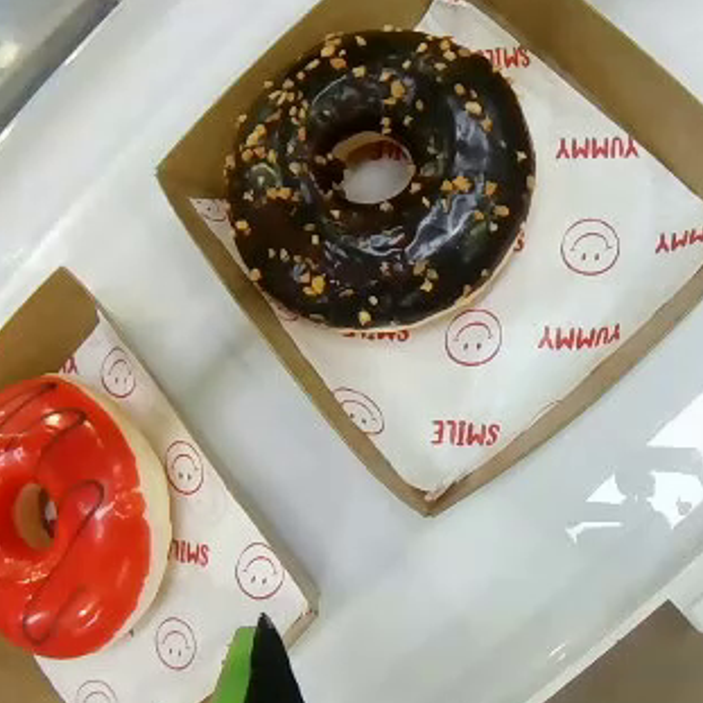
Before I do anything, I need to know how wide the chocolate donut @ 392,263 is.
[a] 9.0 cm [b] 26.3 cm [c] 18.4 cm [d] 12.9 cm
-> [a]
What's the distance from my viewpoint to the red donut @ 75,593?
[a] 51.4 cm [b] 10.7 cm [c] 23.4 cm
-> [c]
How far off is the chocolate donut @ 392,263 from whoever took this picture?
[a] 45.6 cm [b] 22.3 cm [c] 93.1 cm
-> [b]
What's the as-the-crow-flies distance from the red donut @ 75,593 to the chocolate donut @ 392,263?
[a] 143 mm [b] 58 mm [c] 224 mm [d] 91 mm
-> [a]
